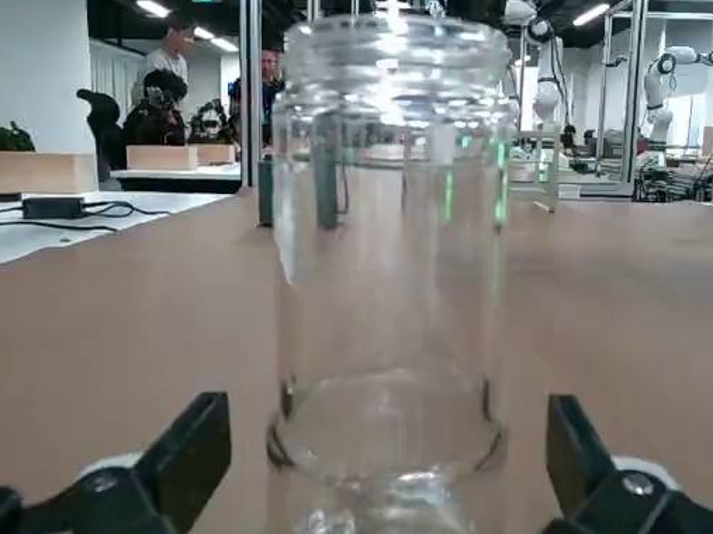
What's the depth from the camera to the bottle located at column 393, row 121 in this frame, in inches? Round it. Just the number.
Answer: 4
